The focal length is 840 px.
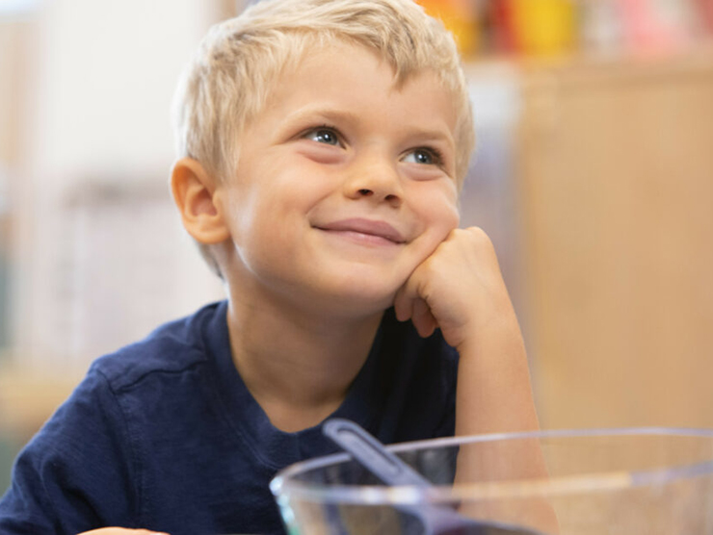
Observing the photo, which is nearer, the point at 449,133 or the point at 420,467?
the point at 420,467

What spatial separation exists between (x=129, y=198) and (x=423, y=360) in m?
2.15

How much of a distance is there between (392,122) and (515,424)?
267 millimetres

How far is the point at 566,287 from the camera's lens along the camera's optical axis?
222 cm

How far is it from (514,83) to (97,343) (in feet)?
5.04

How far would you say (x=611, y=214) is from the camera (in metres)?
2.21

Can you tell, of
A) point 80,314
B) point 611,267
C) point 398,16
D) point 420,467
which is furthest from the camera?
point 80,314

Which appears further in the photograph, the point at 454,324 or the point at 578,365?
the point at 578,365

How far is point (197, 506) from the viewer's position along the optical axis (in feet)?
2.30

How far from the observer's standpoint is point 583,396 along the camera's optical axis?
2.20 metres

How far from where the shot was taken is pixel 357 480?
413 mm

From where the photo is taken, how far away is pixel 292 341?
0.81 m

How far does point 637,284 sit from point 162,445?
1.72m

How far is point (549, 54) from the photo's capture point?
91.6 inches

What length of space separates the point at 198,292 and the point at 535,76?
1264mm

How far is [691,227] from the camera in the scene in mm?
2172

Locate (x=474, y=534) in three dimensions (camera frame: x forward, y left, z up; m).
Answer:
(0.34, -0.05, -0.11)

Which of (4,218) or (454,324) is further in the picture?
(4,218)

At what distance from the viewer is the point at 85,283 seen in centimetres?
274

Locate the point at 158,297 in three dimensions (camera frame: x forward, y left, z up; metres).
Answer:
(2.74, 0.65, -0.10)

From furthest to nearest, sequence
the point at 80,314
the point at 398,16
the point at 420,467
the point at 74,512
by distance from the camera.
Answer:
the point at 80,314
the point at 398,16
the point at 74,512
the point at 420,467

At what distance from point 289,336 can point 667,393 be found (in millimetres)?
1619

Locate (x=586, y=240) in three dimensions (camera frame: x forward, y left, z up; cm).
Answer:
(222, -61, 7)
